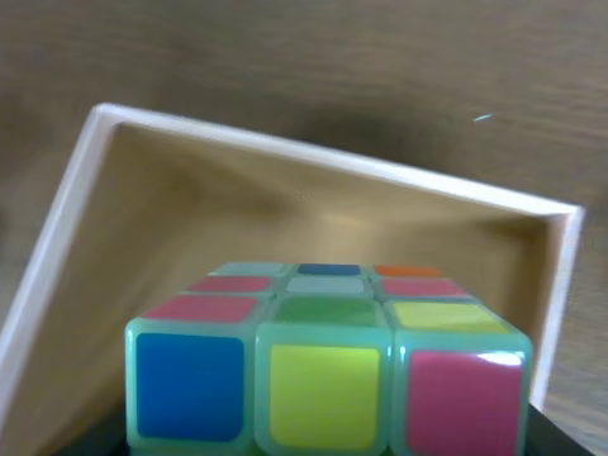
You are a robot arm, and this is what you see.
(1) If x were measured rightward from the left edge, which of the colourful puzzle cube at column 191, row 337 and the image centre would have the higher x, the centre or the object? Return JSON.
Solution: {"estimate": "the centre"}
(2) Hit the colourful puzzle cube at column 191, row 337 sideways toward the nearest side edge of the frame. Which way is that, left or right? Return JSON.
Solution: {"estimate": "left"}
